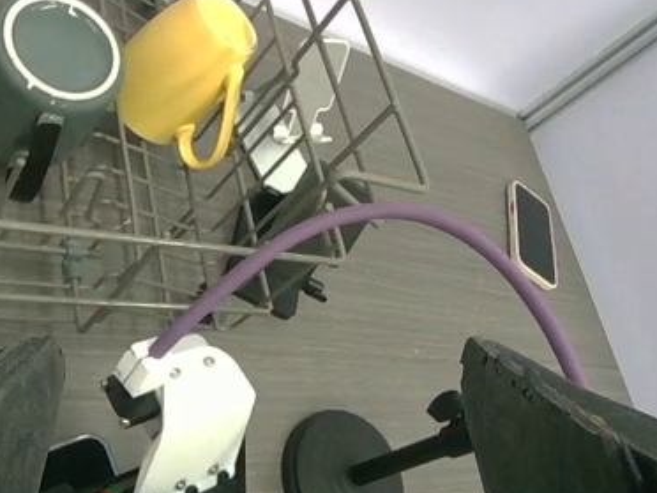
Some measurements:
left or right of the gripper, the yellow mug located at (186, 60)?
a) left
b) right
a)
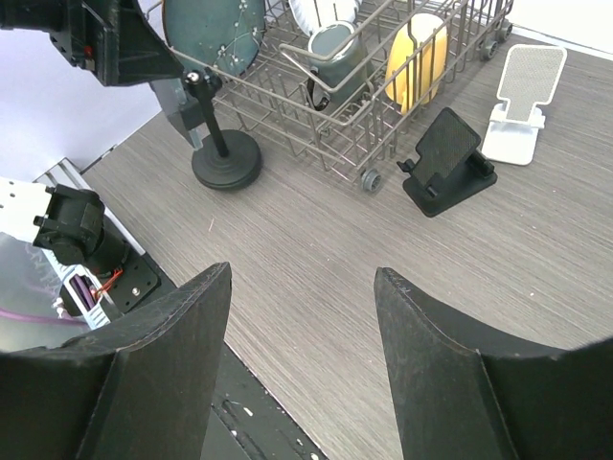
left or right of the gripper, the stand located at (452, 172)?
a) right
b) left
a)
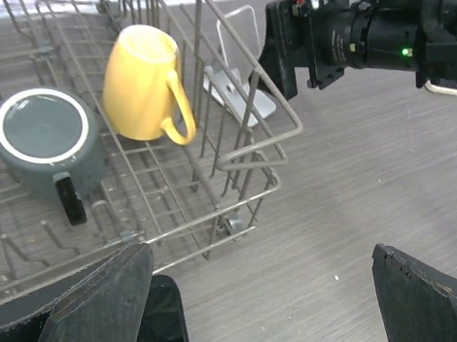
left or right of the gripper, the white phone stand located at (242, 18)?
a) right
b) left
b)
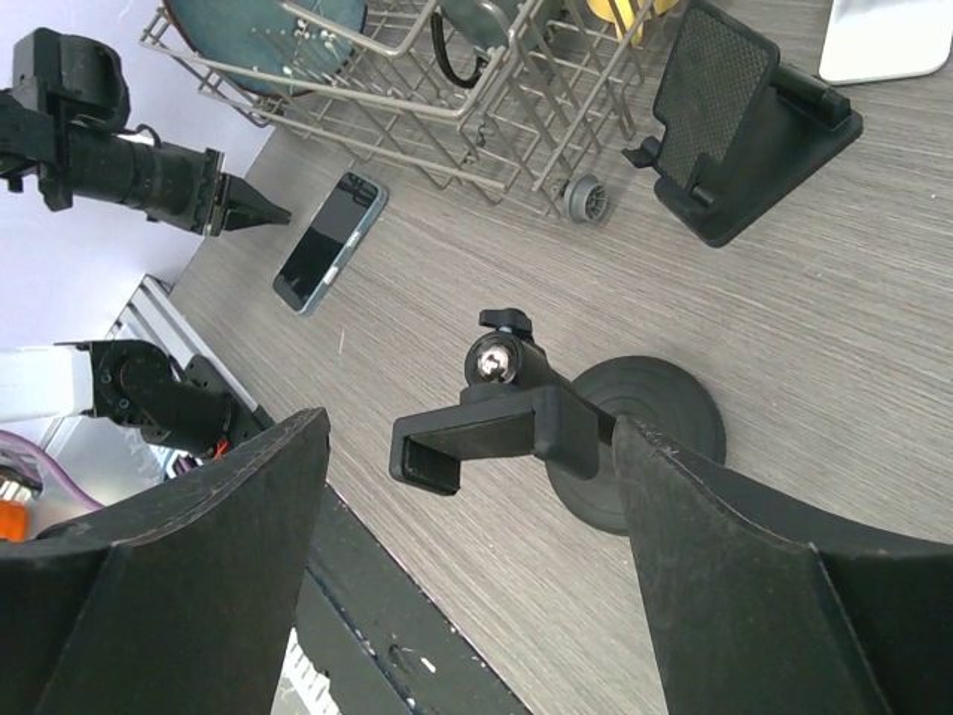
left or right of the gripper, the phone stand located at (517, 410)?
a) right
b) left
a)
